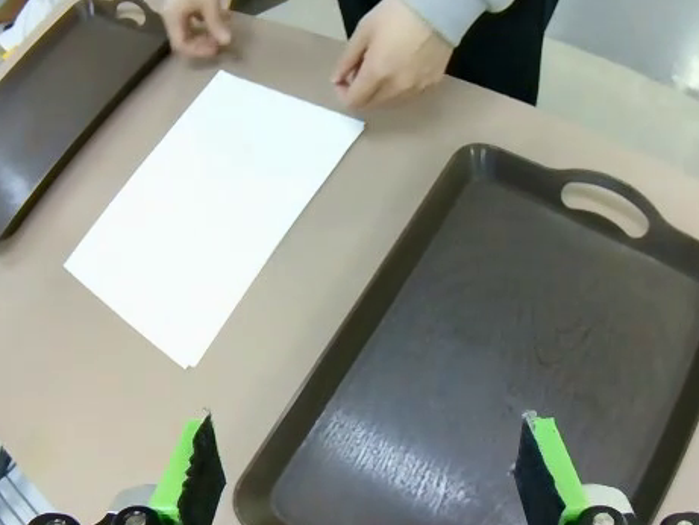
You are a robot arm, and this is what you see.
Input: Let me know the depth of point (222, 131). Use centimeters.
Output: 59
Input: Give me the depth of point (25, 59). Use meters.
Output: 0.73
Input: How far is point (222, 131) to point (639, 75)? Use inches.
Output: 62
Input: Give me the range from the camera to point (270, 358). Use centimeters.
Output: 47
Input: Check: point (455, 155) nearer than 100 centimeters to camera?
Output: yes
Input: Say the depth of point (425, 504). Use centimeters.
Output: 39
